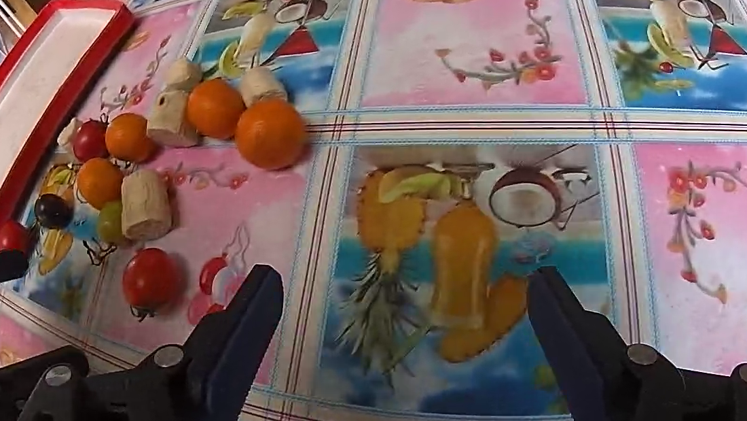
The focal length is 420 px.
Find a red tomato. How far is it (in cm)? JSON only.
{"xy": [149, 277], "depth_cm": 17.4}
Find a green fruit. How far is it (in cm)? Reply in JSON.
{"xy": [108, 228], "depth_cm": 19.7}
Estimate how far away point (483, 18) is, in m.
0.25
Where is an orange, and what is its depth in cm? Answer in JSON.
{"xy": [270, 137], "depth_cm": 19.7}
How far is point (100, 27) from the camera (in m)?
0.34
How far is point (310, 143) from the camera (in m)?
0.23
